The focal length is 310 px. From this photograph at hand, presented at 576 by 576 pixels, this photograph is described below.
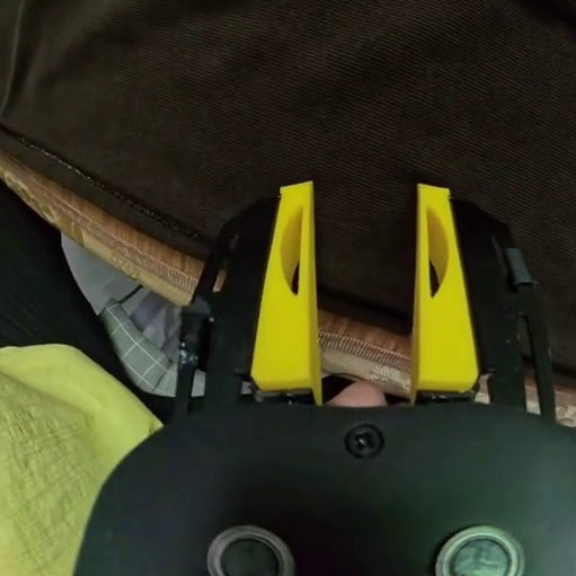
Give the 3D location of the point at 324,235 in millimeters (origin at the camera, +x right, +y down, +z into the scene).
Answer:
(23, -34, 201)

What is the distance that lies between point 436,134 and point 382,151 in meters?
0.034

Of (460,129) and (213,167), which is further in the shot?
(213,167)

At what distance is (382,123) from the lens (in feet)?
0.510

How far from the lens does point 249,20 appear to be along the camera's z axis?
145 millimetres

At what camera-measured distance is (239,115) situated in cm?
17.8

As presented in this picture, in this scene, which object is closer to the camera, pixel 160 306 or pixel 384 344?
pixel 384 344

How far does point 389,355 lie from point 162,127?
9.50 inches

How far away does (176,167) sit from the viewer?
8.21 inches

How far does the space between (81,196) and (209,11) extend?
0.199 metres

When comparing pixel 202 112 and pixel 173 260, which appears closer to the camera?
pixel 202 112

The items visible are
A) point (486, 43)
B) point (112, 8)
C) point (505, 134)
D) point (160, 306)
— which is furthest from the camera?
point (160, 306)

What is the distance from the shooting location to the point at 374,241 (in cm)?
19.4

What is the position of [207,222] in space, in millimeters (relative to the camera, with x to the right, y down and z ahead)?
(-57, -43, 218)

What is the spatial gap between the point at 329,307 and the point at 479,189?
13.0cm

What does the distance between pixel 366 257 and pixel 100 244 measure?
0.256m

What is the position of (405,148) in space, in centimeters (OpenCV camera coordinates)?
(6.6, -7.9, 15.9)

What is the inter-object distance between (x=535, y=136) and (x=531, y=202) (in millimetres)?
43

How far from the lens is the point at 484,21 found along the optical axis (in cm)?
10.6

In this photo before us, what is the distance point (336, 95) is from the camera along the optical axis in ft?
0.505

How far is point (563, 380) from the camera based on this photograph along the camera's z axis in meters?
0.209

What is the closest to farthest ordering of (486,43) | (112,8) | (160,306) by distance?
(486,43)
(112,8)
(160,306)

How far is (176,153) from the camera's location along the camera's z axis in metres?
0.204
